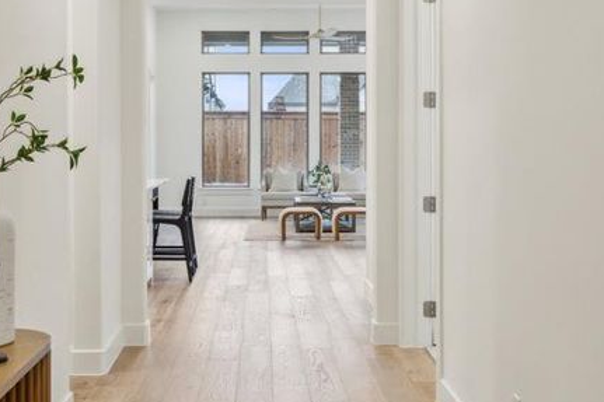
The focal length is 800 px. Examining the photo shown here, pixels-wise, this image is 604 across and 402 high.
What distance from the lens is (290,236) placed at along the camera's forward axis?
964 cm

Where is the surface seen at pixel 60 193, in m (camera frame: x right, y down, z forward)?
(-0.97, -0.03, 3.18)

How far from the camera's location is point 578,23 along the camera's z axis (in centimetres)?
201

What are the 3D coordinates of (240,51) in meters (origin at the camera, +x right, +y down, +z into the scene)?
(-0.92, -2.22, 11.73)

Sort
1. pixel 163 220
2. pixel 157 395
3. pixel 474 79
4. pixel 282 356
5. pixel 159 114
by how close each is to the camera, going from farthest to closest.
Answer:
pixel 159 114, pixel 163 220, pixel 282 356, pixel 157 395, pixel 474 79

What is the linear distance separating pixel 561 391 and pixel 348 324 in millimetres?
2991

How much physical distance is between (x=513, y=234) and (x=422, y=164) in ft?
6.38

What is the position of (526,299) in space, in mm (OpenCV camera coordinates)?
(668, 291, 2461)

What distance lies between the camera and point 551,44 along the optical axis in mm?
2202

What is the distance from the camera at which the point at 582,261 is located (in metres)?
2.02

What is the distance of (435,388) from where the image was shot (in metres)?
3.85

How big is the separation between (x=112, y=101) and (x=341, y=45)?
310 inches

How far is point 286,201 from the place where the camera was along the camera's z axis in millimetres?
10816

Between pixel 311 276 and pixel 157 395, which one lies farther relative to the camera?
pixel 311 276

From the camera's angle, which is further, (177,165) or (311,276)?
(177,165)

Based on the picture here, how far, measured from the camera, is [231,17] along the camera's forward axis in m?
11.6

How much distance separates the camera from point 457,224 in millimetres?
3306

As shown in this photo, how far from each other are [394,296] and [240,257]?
3467 mm

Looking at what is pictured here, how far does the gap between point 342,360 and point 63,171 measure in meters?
1.87

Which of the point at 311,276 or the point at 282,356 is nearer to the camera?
the point at 282,356

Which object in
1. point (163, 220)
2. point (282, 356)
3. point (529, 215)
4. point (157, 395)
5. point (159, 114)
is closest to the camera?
point (529, 215)

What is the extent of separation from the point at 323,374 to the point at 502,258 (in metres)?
1.61

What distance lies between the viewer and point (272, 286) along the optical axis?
6.41 m
